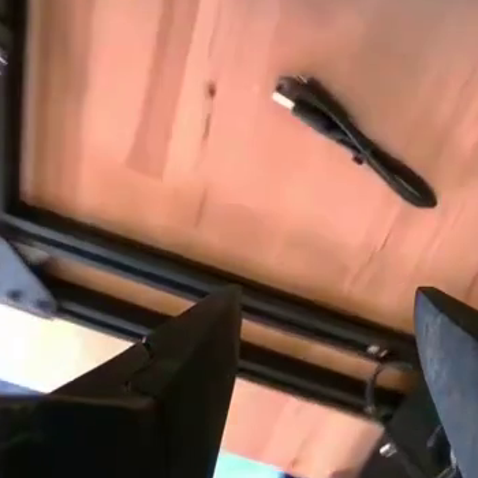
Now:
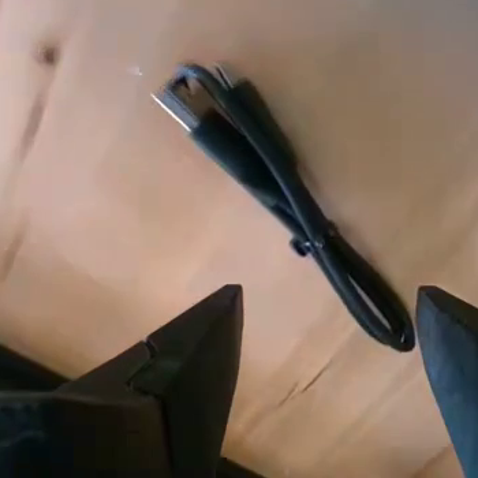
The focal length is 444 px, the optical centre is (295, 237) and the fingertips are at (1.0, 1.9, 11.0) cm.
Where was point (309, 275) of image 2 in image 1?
[367, 175]
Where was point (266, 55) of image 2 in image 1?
[321, 58]
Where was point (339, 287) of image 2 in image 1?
[386, 178]
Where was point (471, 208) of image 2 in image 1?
[447, 114]
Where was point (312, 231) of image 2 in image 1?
[363, 148]
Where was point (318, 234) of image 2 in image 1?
[366, 149]
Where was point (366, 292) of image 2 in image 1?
[402, 178]
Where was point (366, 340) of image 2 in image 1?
[410, 208]
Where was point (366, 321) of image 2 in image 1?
[407, 196]
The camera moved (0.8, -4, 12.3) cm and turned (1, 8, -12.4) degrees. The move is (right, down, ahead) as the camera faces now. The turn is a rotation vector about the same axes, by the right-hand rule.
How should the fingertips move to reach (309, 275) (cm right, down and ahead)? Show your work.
In image 1: (367, 175)
Lens distortion: small
Without the rotation = (367, 175) rotated by (-1, -8, 12.4) degrees = (315, 194)
Shift in y = 194 − 275 = -81 px
Pixels from centre = 194 − 237 = -43 px
Depth = (focal length × move down − pixels from centre × move ahead) / shift = (444 × (-4) − (-43) × 12.3) / (-81) = (-1776 − (-528.9)) / (-81) = -1247.1 / (-81) = 15.4 cm
Right of the camera = (x − centre x) × depth / focal length = (309 − 295) × 15.4 / 444 = 0.5 cm
Down from the camera = (y − centre y) × depth / focal length = (275 − 237) × 15.4 / 444 = 1.3 cm
Offset = (right, down, depth) − fingertips = (0.5, 1.3, 15.4) − (1.0, 1.9, 11.0) = (-0.5, -0.6, 4.4) cm
Is that point where the fingertips would close? no
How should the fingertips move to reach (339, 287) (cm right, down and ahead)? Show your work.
In image 1: (386, 178)
Lens distortion: small
Without the rotation = (386, 178) rotated by (-1, -8, 12.4) degrees = (333, 201)
Shift in y = 201 − 287 = -86 px
Pixels from centre = 201 − 237 = -36 px
Depth = (focal length × move down − pixels from centre × move ahead) / shift = (444 × (-4) − (-36) × 12.3) / (-86) = (-1776 − (-442.8)) / (-86) = -1333.2 / (-86) = 15.5 cm
Right of the camera = (x − centre x) × depth / focal length = (339 − 295) × 15.5 / 444 = 1.5 cm
Down from the camera = (y − centre y) × depth / focal length = (287 − 237) × 15.5 / 444 = 1.7 cm
Offset = (right, down, depth) − fingertips = (1.5, 1.7, 15.5) − (1.0, 1.9, 11.0) = (0.5, -0.2, 4.5) cm
Is that point where the fingertips would close? no
